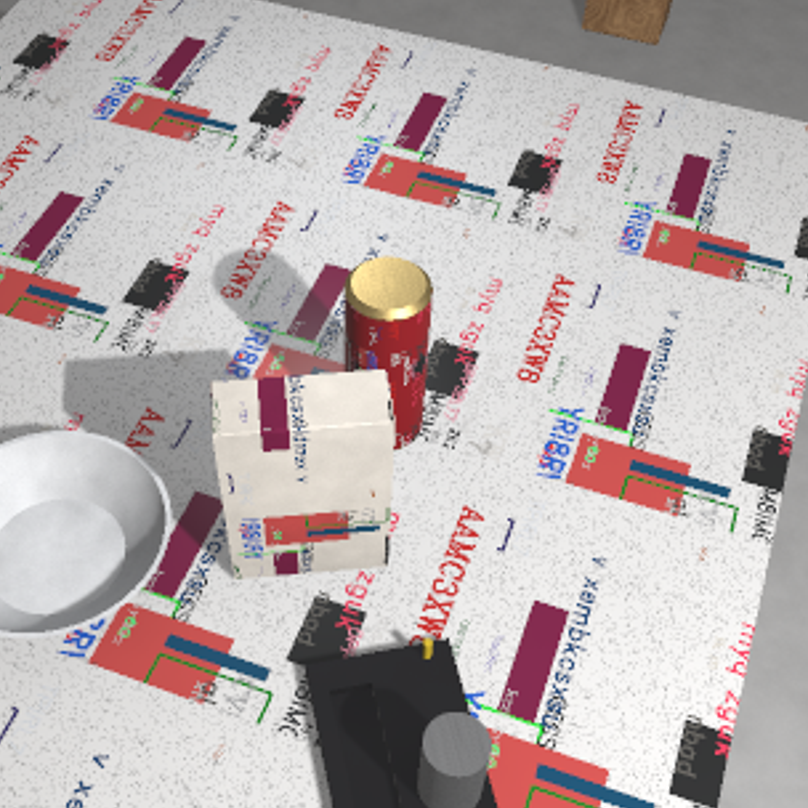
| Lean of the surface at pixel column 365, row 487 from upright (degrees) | 0° |
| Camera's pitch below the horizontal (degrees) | 50° |
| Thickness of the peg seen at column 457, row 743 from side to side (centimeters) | 4 centimetres |
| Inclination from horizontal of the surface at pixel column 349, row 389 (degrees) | 0° |
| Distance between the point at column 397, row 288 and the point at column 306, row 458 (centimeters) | 13 centimetres |
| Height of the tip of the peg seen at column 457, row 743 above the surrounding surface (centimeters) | 6 centimetres |
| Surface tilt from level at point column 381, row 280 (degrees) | 0° |
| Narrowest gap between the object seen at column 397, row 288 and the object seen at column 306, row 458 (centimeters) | 5 centimetres |
